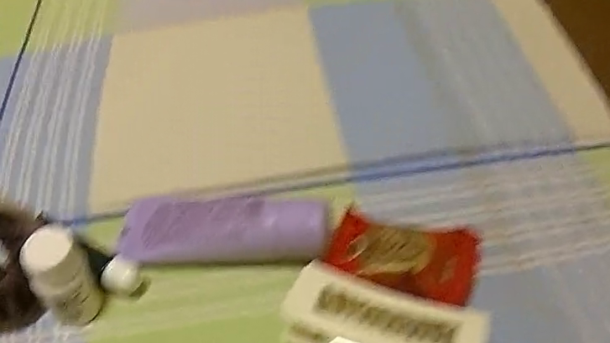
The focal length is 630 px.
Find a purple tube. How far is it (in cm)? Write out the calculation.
Position in the image: (225, 230)
Endpoints: (222, 197), (223, 264)
Size in the image = √((223 − 222)² + (264 − 197)²) = 67 px
True size ≈ 3.3 cm
Distance from the camera = focal length × true size / size in the image = 630 × 3.3 / 67 = 31.0 cm
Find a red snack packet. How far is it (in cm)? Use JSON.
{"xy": [403, 255], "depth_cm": 28.0}
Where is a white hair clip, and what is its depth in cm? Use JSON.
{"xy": [388, 326], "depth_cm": 25.8}
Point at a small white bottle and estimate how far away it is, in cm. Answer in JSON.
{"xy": [63, 276], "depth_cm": 25.5}
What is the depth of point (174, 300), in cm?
29.3
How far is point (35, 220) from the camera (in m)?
0.27
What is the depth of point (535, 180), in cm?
34.6
